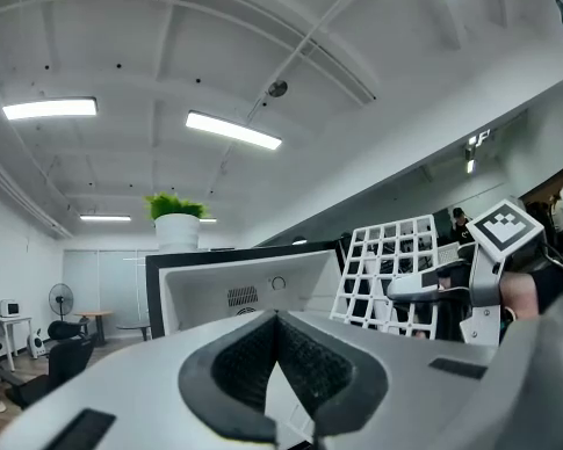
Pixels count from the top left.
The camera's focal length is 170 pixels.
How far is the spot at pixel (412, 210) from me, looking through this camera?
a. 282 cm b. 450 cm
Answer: b.
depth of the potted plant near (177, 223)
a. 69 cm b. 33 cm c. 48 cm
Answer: b.
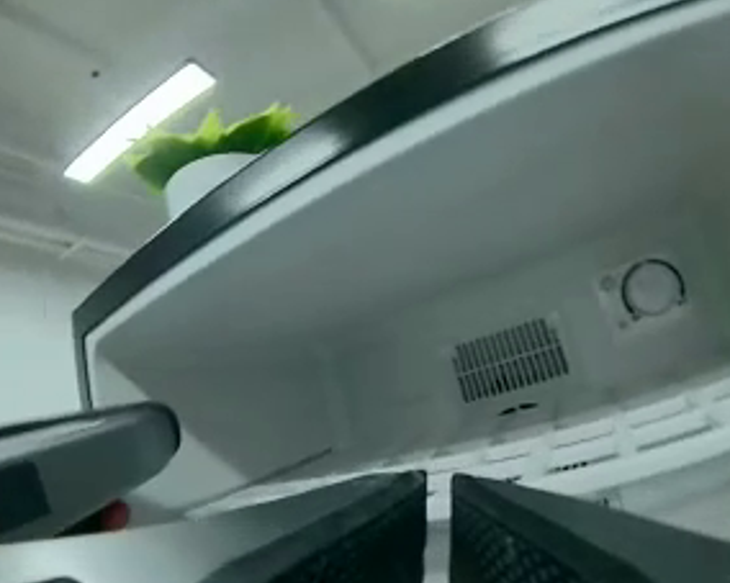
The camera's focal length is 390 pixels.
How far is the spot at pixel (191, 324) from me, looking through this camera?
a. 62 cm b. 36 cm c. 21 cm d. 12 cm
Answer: c.
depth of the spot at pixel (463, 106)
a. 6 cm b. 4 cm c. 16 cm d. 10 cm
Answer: d.
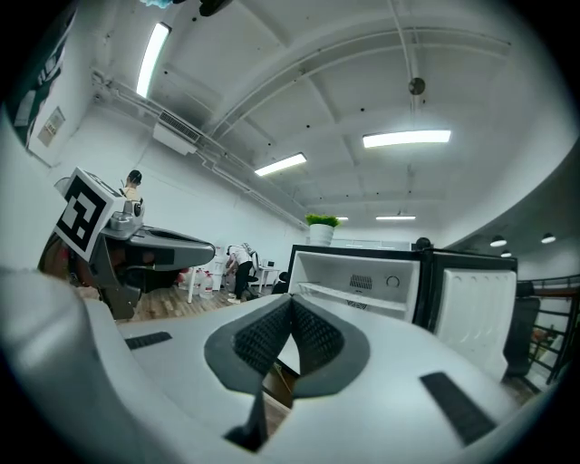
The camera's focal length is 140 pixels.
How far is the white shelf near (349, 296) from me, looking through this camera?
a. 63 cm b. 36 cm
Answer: b.
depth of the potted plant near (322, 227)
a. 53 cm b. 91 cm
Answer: a.
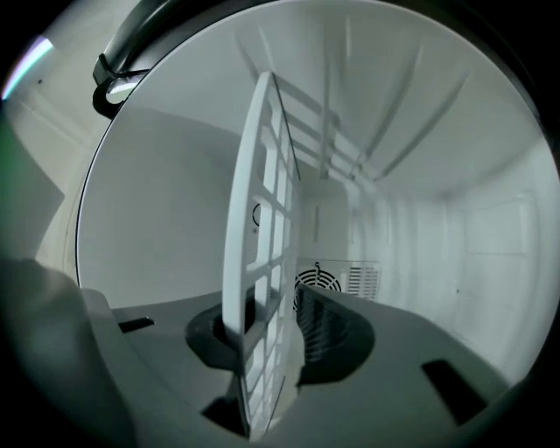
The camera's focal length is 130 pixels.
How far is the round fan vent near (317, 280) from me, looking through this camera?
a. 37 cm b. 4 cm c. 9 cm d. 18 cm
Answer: d.
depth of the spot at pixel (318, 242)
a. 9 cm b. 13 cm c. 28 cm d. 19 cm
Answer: d.
